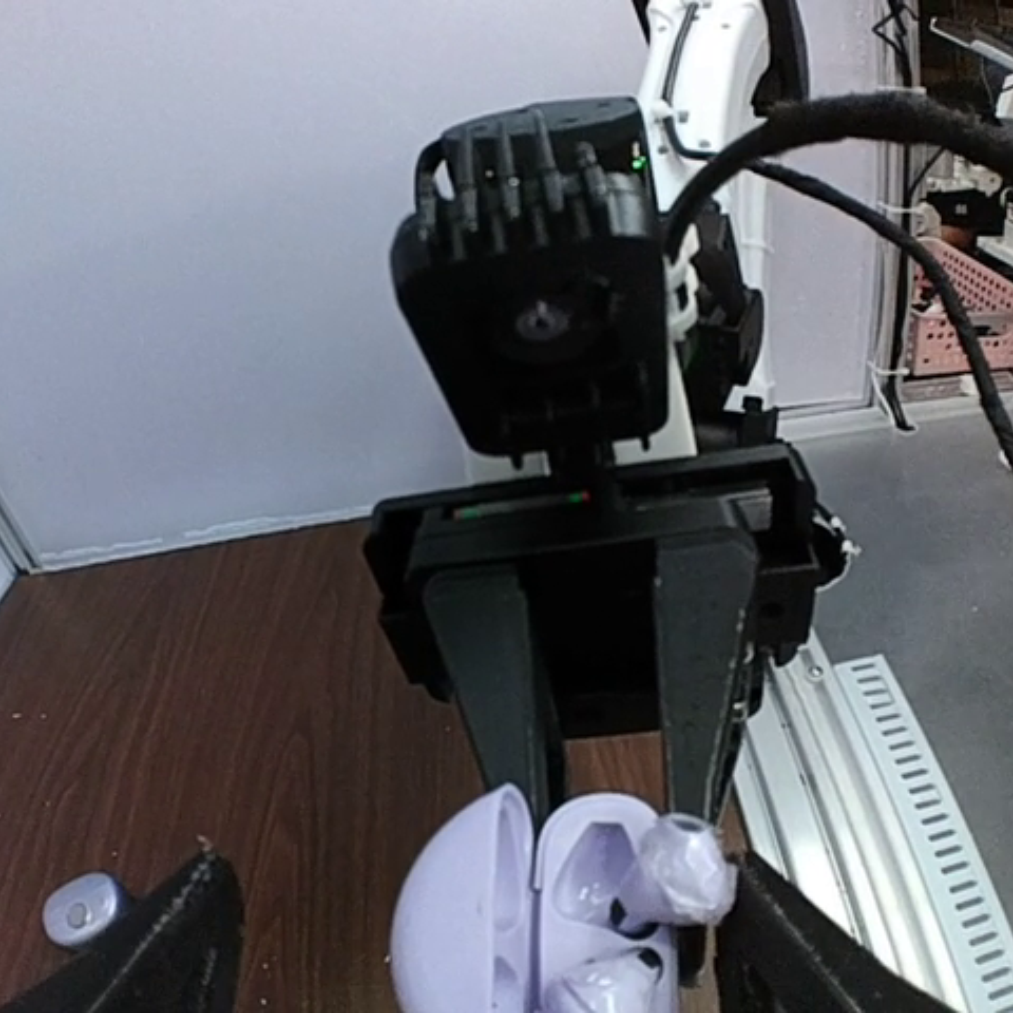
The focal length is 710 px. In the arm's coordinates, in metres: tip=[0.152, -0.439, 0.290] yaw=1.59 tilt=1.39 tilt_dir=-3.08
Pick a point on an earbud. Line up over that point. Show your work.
Earbud: at (617, 982)
Spot straight below the gripper: (477, 896)
Gap right in the picture ≈ 0.019 m
Gap up in the picture ≈ -0.015 m
Picture right, in the arm's axes = (cos(yaw), sin(yaw)) = (cos(1.59), sin(1.59)) = (-0.019, 1.000)
Picture up, in the arm's axes = (-sin(yaw), cos(yaw)) = (-1.000, -0.019)
Move = gap right * picture right + gap up * picture up = 0.019 * (-0.019, 1.000) + (-0.015) * (-1.000, -0.019) = (0.015, 0.019) m
Target = tip + move = (0.152, -0.439) + (0.015, 0.019) = (0.167, -0.420) m
Distance to move = sqrt(0.015^2 + 0.019^2) = 0.024 m
Lined up to begin with (within 0.02 m)? 0.024 >= 0.02, so no
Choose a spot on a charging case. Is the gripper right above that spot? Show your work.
Charging case: at (501, 908)
Spot straight below the gripper: (477, 896)
Gap right in the picture ≈ 0.005 m
Gap up in the picture ≈ -0.006 m
Picture right, in the arm's axes = (cos(yaw), sin(yaw)) = (cos(1.59), sin(1.59)) = (-0.019, 1.000)
Picture up, in the arm's axes = (-sin(yaw), cos(yaw)) = (-1.000, -0.019)
Move = gap right * picture right + gap up * picture up = 0.005 * (-0.019, 1.000) + (-0.006) * (-1.000, -0.019) = (0.006, 0.005) m
Target = tip + move = (0.152, -0.439) + (0.006, 0.005) = (0.158, -0.434) m
Distance to move = sqrt(0.006^2 + 0.005^2) = 0.008 m
Lined up (within 0.02 m)? 0.008 < 0.02, so yes
